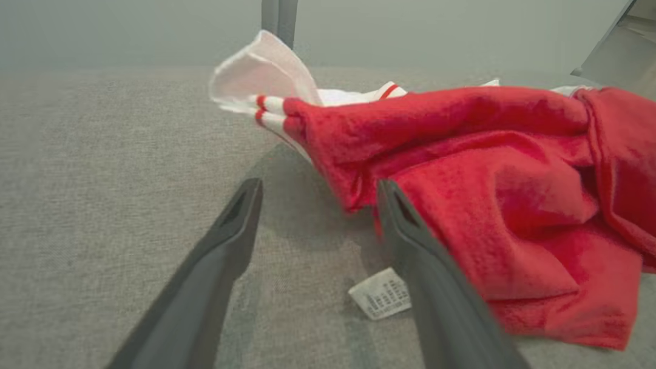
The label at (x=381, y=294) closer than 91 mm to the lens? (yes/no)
No
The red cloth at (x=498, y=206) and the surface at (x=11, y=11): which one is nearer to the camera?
Between the red cloth at (x=498, y=206) and the surface at (x=11, y=11), the one that comes first in depth is the red cloth at (x=498, y=206).
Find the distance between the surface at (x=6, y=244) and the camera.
Relative to the camera, the surface at (x=6, y=244) sits at a depth of 127 mm.
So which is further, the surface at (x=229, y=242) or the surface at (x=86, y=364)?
Of the surface at (x=229, y=242) and the surface at (x=86, y=364), the more remote from the camera is the surface at (x=86, y=364).
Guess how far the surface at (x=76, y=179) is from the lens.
In camera coordinates, the surface at (x=76, y=179) has a depth of 160 mm.
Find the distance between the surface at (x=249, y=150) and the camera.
The scene depth at the surface at (x=249, y=150) is 200 mm.
